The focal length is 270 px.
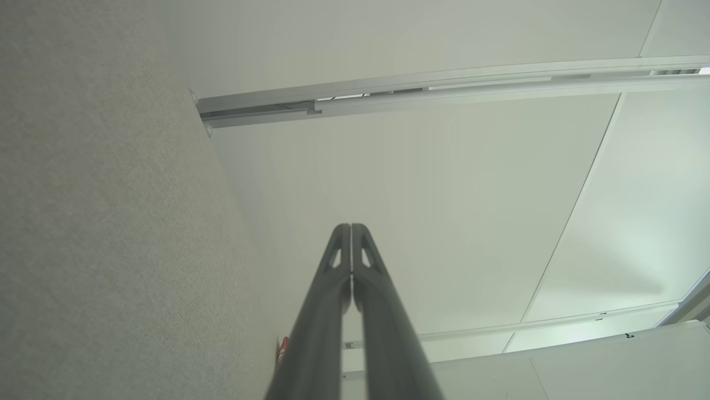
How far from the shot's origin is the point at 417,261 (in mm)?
944

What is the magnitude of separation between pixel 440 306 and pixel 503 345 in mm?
513

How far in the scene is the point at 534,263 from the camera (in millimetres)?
1009

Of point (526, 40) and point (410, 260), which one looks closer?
point (526, 40)

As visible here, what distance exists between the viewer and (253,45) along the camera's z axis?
20.79 inches

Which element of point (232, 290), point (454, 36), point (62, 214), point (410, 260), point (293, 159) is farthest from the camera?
point (410, 260)

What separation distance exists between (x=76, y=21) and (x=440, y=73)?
0.61 metres

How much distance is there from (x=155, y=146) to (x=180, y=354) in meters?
0.19

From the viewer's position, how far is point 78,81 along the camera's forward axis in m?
0.16

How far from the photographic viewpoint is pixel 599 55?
1.966 ft

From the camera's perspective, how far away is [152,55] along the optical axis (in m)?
0.25

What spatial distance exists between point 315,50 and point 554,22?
0.51 meters

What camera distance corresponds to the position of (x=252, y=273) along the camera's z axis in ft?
1.49

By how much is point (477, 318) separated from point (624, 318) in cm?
78.4

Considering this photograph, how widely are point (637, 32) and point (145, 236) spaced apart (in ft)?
3.21

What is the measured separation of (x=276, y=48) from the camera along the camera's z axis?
21.07 inches

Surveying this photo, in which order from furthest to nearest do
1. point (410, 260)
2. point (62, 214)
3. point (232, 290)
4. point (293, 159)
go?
point (410, 260) > point (293, 159) > point (232, 290) > point (62, 214)

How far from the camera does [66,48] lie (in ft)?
0.51

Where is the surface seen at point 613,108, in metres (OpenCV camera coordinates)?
(0.660, -0.267, 0.669)

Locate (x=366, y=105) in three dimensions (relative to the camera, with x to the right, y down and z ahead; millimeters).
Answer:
(24, -251, 634)

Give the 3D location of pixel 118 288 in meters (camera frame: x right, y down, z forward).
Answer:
(-0.162, 0.052, 0.178)

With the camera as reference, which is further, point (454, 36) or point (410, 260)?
point (410, 260)

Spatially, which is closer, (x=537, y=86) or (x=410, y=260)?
(x=537, y=86)
